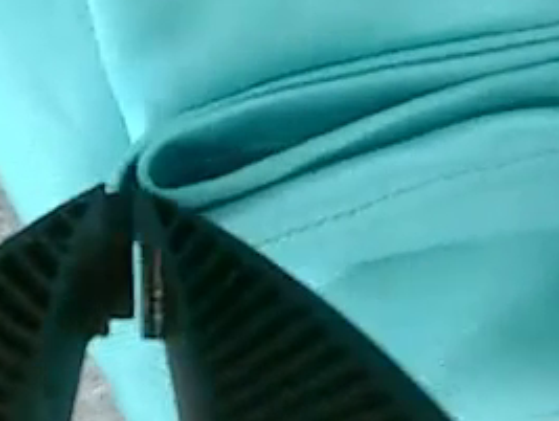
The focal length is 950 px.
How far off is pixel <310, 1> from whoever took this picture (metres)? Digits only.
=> 0.132
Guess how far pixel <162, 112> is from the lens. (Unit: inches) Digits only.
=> 5.5
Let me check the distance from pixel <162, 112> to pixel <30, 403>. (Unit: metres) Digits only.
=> 0.056
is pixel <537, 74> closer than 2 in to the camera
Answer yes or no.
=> No
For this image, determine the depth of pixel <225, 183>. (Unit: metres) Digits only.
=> 0.143
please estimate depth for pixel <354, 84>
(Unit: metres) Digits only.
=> 0.139
